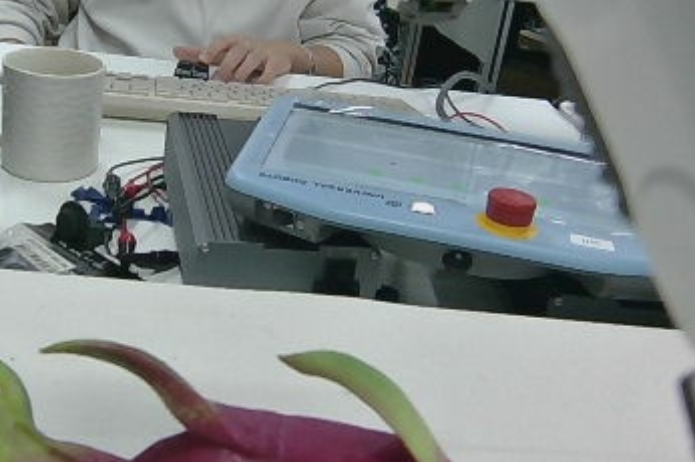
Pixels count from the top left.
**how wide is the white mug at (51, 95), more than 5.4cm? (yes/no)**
yes

